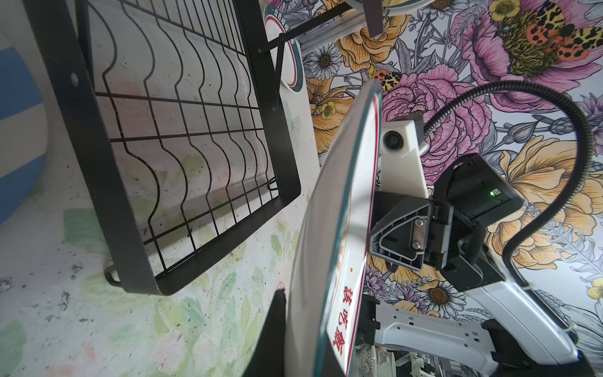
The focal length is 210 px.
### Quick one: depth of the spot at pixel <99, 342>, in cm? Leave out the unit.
17.5

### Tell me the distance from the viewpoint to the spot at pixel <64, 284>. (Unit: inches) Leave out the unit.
6.4

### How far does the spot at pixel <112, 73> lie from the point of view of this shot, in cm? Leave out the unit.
20.5

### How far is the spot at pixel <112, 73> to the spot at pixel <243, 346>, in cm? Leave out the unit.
35.7

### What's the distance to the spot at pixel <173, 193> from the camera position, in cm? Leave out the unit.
24.6

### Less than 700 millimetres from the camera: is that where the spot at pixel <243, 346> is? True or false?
True.

